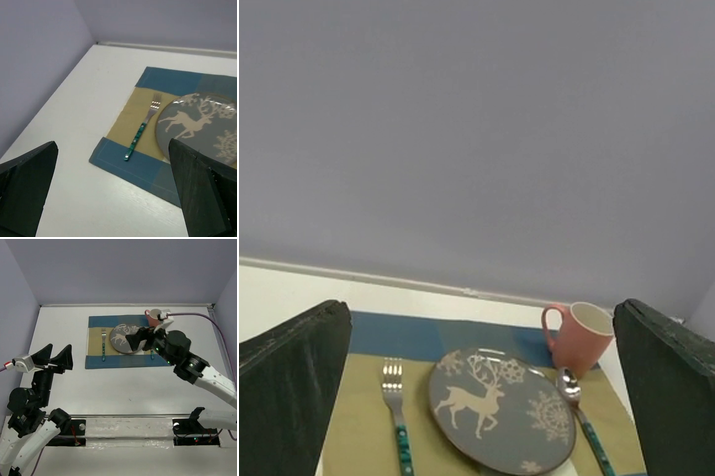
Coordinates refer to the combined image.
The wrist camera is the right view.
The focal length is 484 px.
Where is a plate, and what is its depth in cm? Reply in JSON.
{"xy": [498, 409], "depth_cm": 64.6}
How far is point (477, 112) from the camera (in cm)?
71.2
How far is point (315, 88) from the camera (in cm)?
63.6
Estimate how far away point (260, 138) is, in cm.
65.2
